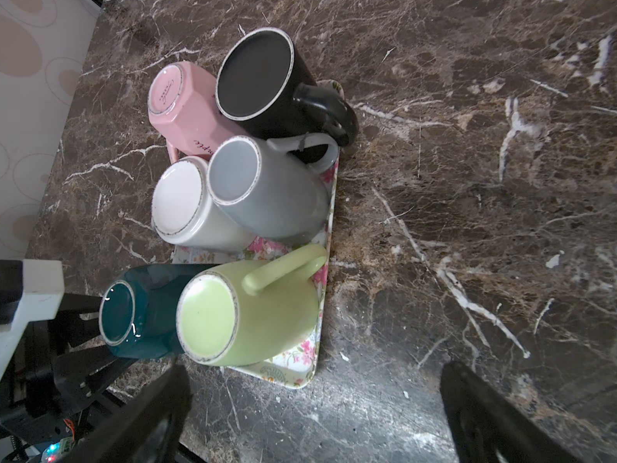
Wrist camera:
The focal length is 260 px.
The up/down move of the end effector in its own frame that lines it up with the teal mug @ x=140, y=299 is 0.054 meters down.
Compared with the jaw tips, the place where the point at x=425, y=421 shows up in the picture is lower.
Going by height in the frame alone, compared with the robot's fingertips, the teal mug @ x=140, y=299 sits higher.
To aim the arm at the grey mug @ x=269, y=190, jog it 0.033 meters to the left and 0.024 meters up.
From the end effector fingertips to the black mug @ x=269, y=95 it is 0.186 meters.
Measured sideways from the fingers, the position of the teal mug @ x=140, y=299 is 0.140 meters to the left.
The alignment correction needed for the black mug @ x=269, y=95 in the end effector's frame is 0.035 meters to the left and 0.083 meters up.
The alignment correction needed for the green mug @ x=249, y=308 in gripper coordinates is 0.045 meters to the left and 0.040 meters down.
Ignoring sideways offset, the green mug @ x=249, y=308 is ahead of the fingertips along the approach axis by 0.076 meters.
